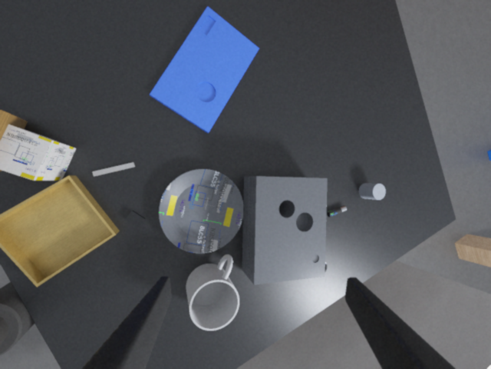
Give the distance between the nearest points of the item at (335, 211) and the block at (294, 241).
6 cm
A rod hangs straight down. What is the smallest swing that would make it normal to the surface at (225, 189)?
31 degrees
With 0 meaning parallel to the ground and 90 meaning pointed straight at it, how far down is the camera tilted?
72 degrees
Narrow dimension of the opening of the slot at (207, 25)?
2 cm
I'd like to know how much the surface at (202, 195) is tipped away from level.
0 degrees
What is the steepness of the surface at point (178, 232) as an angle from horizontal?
32 degrees
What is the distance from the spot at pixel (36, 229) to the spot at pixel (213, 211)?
30 cm
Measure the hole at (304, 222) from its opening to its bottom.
2 cm
